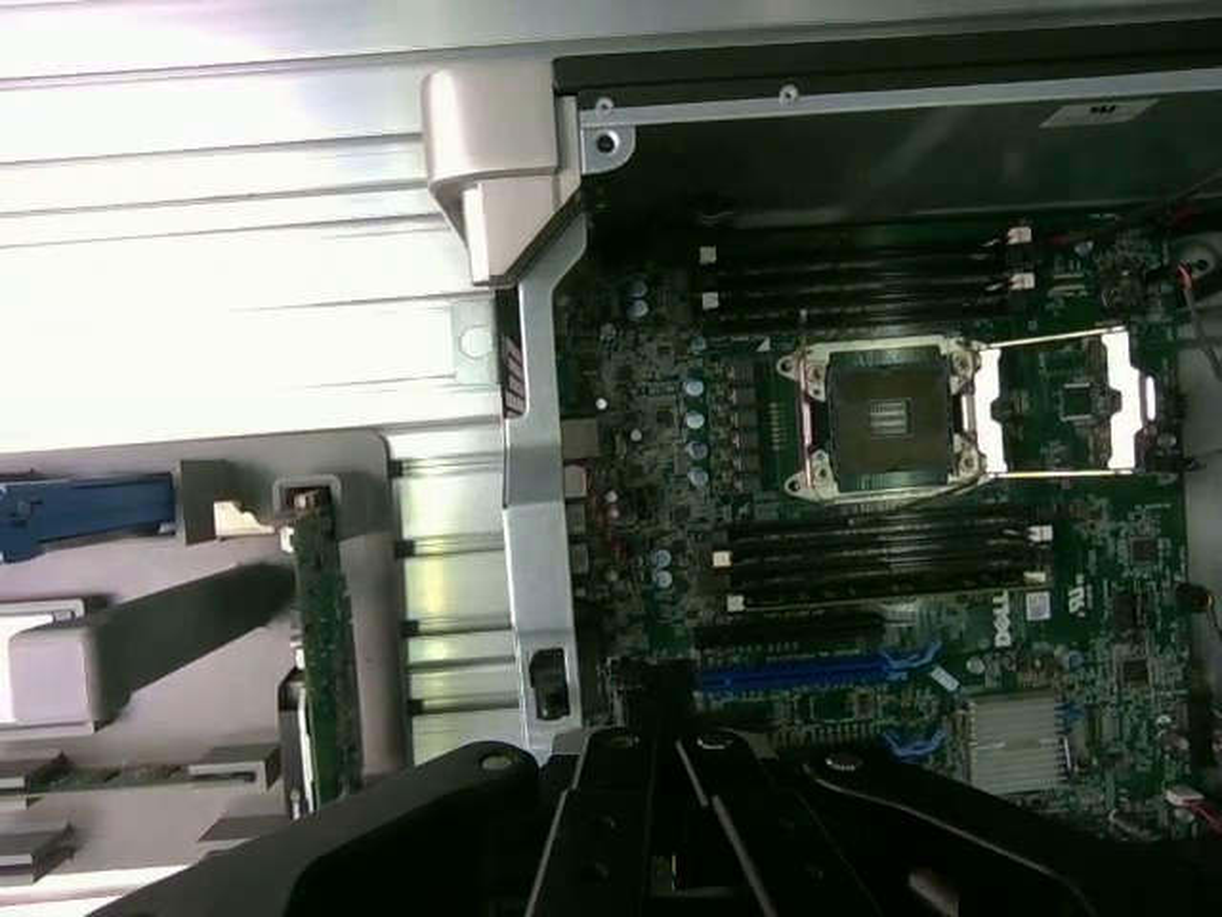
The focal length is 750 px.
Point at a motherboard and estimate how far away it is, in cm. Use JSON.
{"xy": [875, 463], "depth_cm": 35.2}
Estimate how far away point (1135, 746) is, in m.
0.36
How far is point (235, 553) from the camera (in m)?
0.36
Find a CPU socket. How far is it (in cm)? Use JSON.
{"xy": [884, 411], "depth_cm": 35.1}
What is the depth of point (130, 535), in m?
0.31
